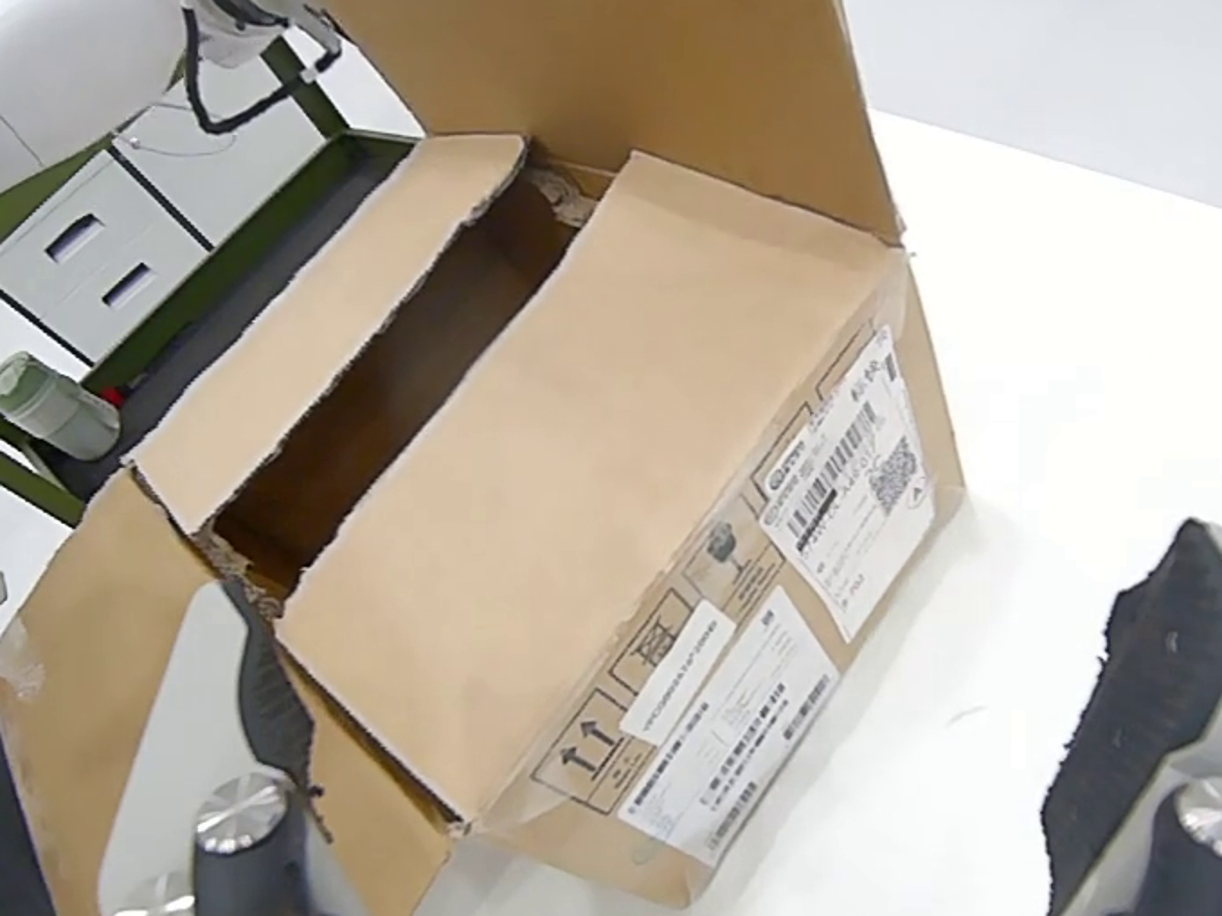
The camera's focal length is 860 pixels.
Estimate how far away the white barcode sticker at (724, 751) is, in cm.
33.3
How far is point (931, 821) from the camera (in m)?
0.351
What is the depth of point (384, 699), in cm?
27.5
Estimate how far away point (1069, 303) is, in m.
0.448
